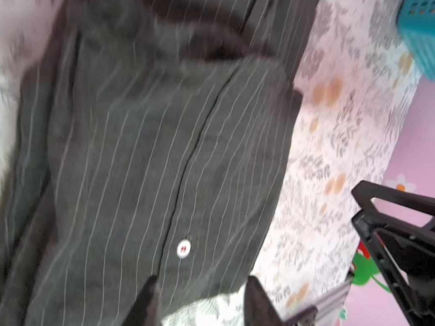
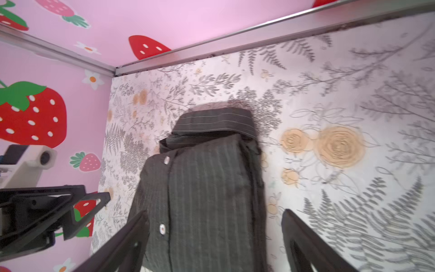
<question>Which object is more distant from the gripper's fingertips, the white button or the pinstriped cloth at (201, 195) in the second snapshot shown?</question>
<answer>The white button</answer>
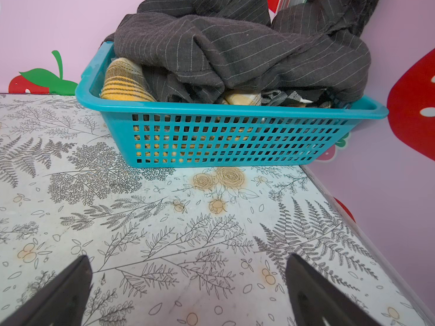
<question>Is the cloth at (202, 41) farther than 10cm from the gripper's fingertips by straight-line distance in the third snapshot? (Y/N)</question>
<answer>Y</answer>
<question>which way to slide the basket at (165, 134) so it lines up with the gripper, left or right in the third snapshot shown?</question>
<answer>Right</answer>
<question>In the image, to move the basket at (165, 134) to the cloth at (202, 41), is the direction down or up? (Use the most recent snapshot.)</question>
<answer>Up</answer>
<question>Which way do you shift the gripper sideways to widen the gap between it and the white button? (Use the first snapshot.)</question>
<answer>Right</answer>
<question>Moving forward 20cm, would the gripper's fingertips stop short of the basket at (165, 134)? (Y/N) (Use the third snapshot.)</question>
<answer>N</answer>
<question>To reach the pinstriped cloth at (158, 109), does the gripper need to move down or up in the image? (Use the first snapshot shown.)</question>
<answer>Up</answer>
